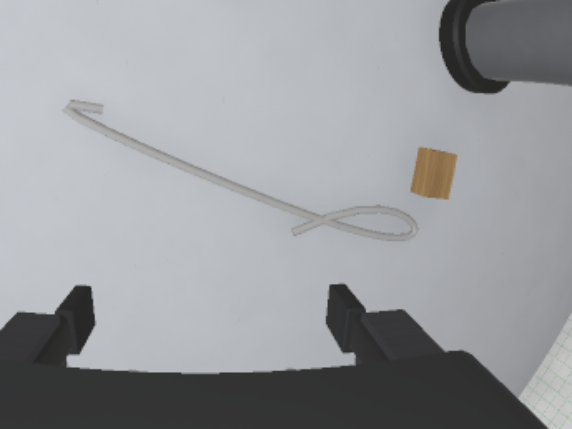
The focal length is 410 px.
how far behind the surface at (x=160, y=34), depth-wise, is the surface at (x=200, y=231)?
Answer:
roughly 4.7 centimetres
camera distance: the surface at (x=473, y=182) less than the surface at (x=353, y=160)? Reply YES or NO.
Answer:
NO
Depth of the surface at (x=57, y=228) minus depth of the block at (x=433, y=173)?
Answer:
roughly -7.4 centimetres
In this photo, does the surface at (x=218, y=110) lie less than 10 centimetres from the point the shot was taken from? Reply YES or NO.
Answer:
NO
